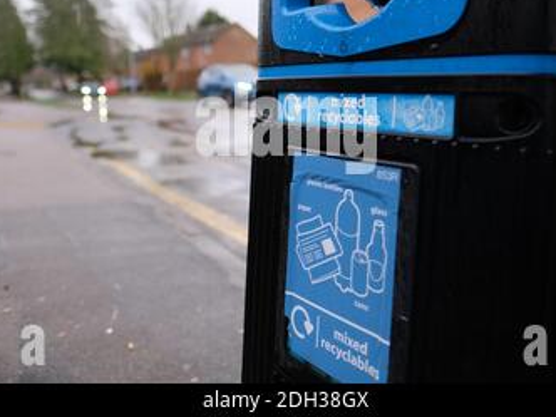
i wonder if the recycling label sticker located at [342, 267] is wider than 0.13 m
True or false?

true

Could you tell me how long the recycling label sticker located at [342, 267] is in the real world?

~0.38 m

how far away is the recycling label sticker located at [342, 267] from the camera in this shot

~1.44 m

